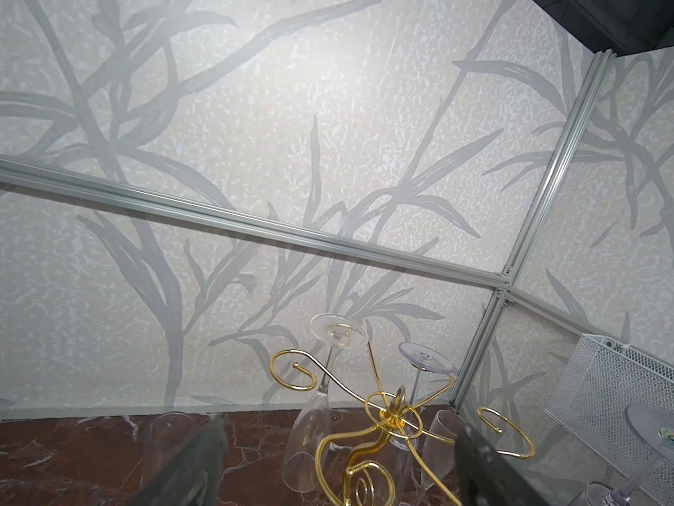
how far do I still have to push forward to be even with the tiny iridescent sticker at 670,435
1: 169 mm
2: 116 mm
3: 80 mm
2: 116 mm
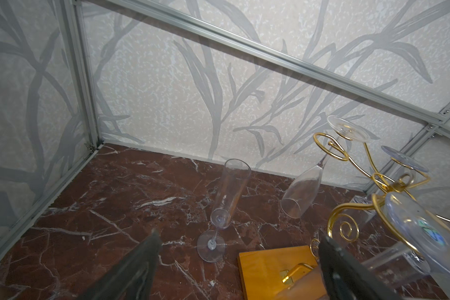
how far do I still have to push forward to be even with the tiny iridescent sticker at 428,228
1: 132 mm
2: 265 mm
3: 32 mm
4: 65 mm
3: 32 mm
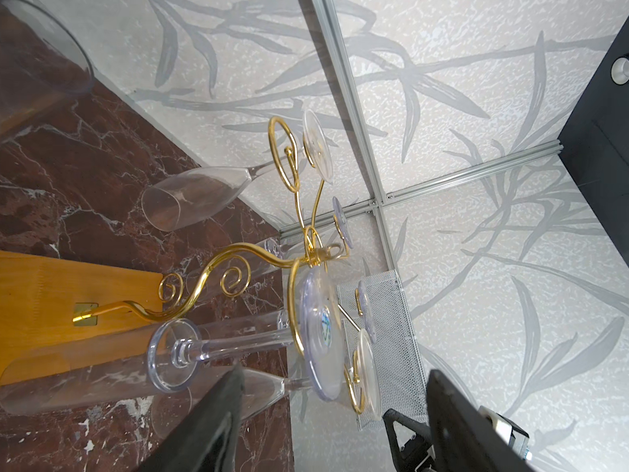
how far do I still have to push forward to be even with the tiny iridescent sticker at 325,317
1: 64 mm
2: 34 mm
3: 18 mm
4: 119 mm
1: 64 mm
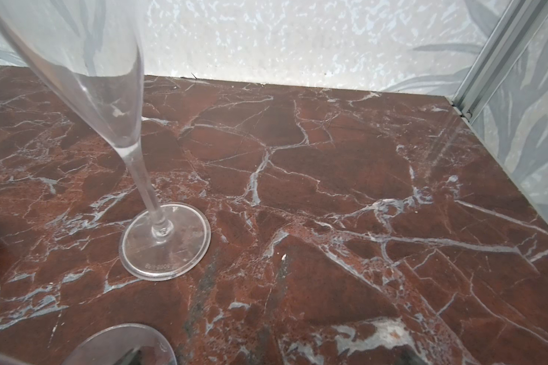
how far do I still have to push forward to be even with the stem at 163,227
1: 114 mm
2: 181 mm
1: 114 mm
